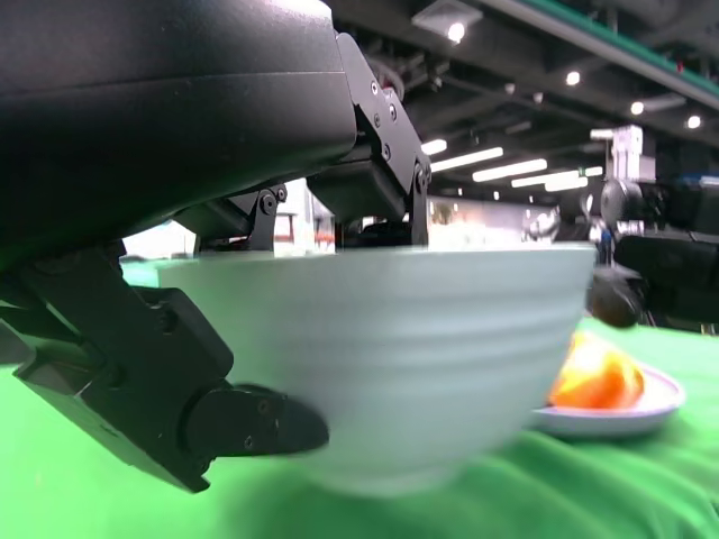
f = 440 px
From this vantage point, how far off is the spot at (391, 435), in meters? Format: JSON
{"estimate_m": 0.115}
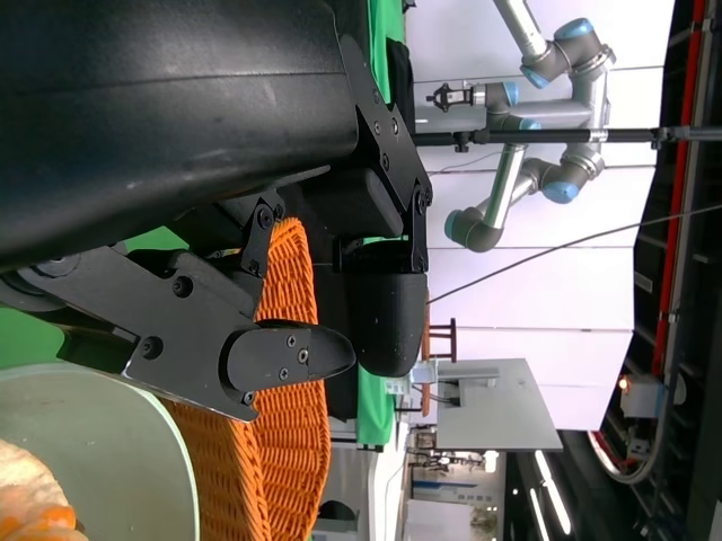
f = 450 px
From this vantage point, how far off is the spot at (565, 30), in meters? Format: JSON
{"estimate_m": 1.424}
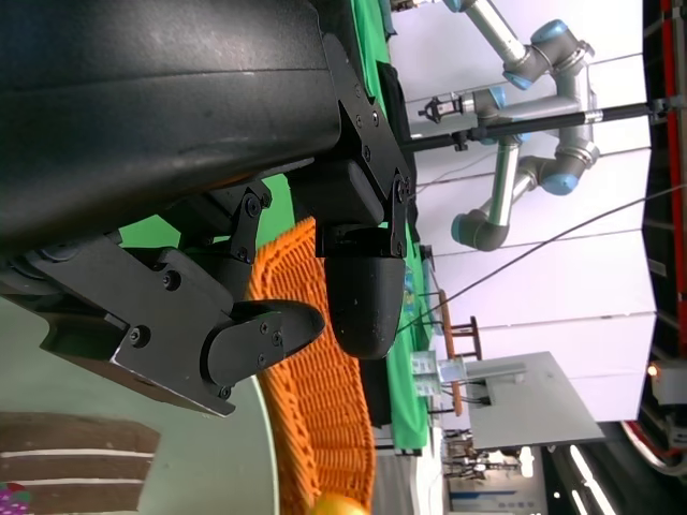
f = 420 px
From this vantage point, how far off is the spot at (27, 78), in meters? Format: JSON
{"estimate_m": 0.049}
